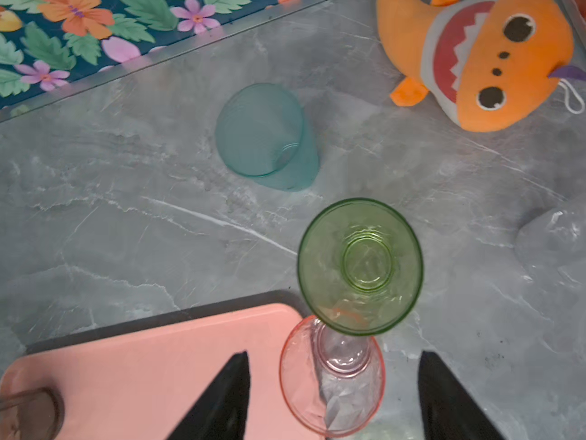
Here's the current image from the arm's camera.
Distance from the claw tips to the orange shark plush at (481,50) is estimated at 276 millimetres.
Compared with the fingertips, the salmon-pink plastic tray at (128,383) sits off to the side by 227 millimetres to the left.
Only counting the approach direction, the salmon-pink plastic tray at (128,383) is forward of the fingertip plane by 158 millimetres.
